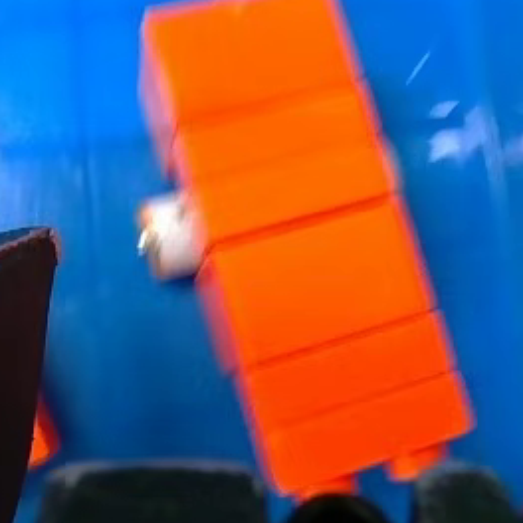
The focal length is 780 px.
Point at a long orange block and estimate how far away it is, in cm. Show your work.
Location: (411, 420)
Edge pixels: (271, 475), (468, 410)
Size in the image = √((468 - 271)² + (475 - 410)²) = 207 px
True size ≈ 3.1 cm
Distance from the camera = focal length × true size / size in the image = 780 × 3.1 / 207 = 11.7 cm
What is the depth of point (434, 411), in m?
0.115
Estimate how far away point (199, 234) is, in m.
0.119
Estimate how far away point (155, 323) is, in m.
0.136
